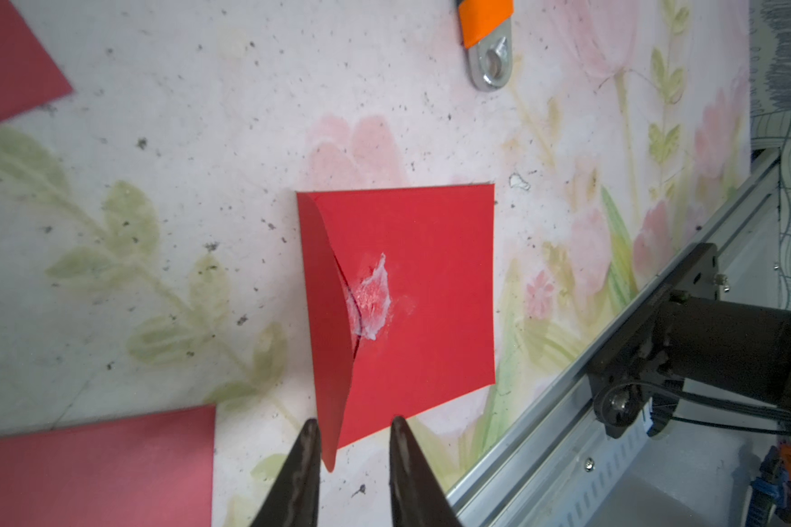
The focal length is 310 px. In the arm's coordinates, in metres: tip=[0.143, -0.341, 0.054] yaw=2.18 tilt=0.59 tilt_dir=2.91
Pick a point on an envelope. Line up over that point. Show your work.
Envelope: at (421, 291)
Spot straight below the gripper: (317, 385)
Error right in the picture ≈ 0.058 m
Error up in the picture ≈ 0.032 m
Picture right, in the arm's axes = (cos(yaw), sin(yaw)) = (cos(2.18), sin(2.18)) = (-0.572, 0.820)
Picture up, in the arm's axes = (-sin(yaw), cos(yaw)) = (-0.820, -0.572)
Move = error right · picture right + error up · picture up = 0.058 · (-0.572, 0.820) + 0.032 · (-0.820, -0.572) = (-0.059, 0.029) m
Goal = tip + move = (0.143, -0.341) + (-0.059, 0.029) = (0.084, -0.312) m
Length of the move = √((-0.059)² + 0.029²) = 0.066 m
Lined up before the move (within 0.02 m)? 0.066 ≥ 0.02, so no
